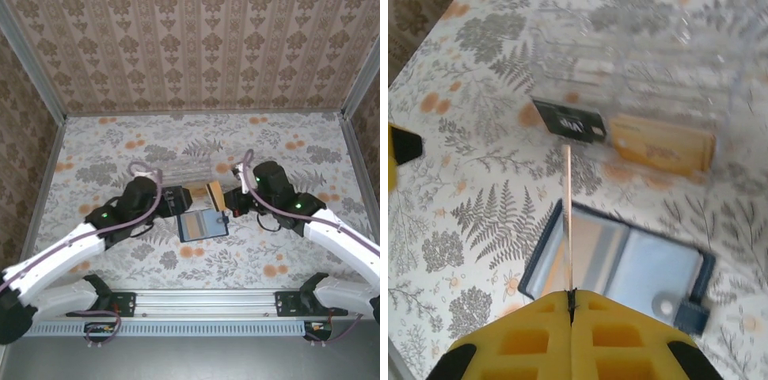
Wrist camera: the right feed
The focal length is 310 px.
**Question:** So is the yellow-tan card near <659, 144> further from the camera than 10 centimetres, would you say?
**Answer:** Yes.

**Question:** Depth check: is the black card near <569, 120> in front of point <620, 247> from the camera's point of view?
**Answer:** No.

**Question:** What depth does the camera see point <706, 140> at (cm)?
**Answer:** 23.8

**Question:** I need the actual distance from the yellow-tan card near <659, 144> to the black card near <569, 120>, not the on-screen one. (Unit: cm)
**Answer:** 10.2

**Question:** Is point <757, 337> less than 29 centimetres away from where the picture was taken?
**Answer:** Yes.

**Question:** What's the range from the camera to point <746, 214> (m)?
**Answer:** 0.257

